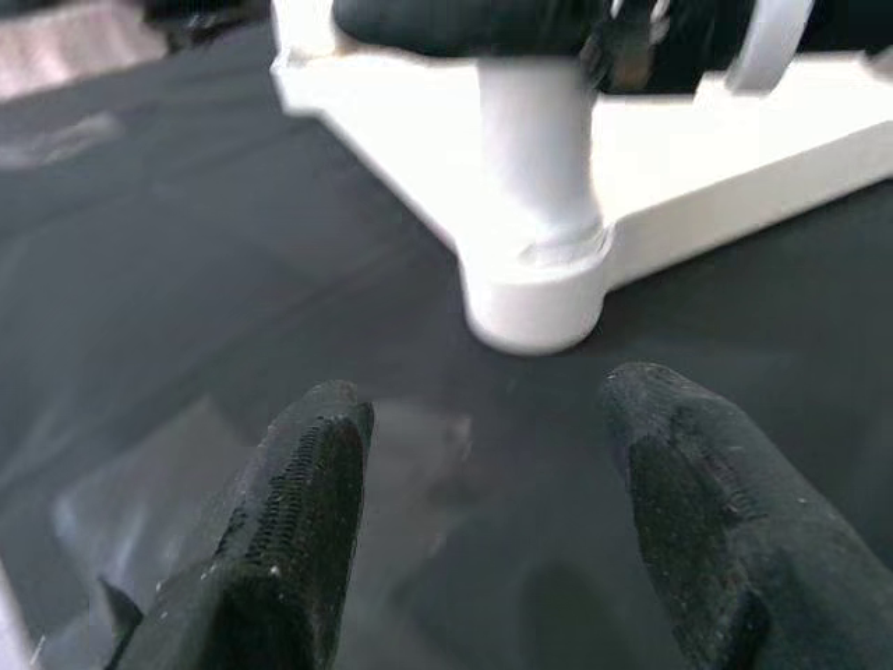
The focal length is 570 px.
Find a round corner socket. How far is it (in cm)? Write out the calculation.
Position in the image: (528, 306)
Edges: (464, 306), (610, 287)
Size in pixels = sqrt((610 - 464)^2 + (306 - 287)^2) = 147 px
True size: about 5.7 cm
Distance = focal length * true size / size in pixels = 570 * 5.7 / 147 = 22.1 cm
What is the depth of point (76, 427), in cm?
21.0
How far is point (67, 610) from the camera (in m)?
0.16
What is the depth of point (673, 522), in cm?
7.5
